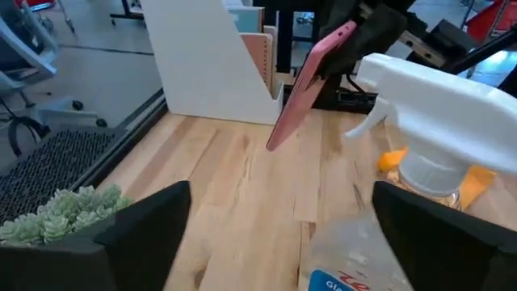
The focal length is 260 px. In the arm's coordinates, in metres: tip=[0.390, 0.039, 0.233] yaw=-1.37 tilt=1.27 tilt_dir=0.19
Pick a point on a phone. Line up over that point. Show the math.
Phone: pixel (309, 83)
Spot straight below the gripper: below the image
Error right in the image ~ 0.032 m
Error up in the image ~ 0.139 m
Image right, in the arm's axes = (cos(yaw), sin(yaw)) = (cos(-1.37), sin(-1.37)) = (0.199, -0.980)
Image up, in the arm's axes = (-sin(yaw), cos(yaw)) = (0.980, 0.199)
Move = error right * image right + error up * image up = 0.032 * (0.199, -0.980) + 0.139 * (0.980, 0.199) = (0.143, -0.004) m
New position = tip + move = (0.390, 0.039) + (0.143, -0.004) = (0.533, 0.035) m
Length of the move = sqrt(0.143**2 + (-0.004)**2) = 0.143 m
Already lined up (within 0.02 m)? 0.143 >= 0.02, so no
